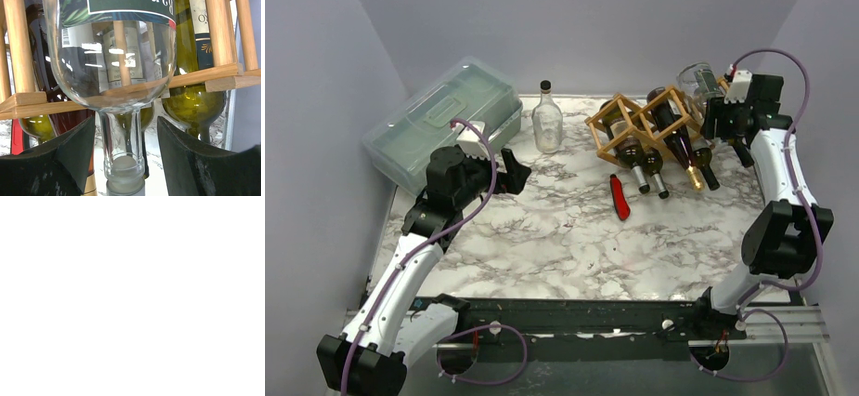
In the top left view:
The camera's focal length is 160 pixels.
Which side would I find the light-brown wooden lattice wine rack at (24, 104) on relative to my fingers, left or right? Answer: left
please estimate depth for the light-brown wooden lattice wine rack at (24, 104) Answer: 0.110 m
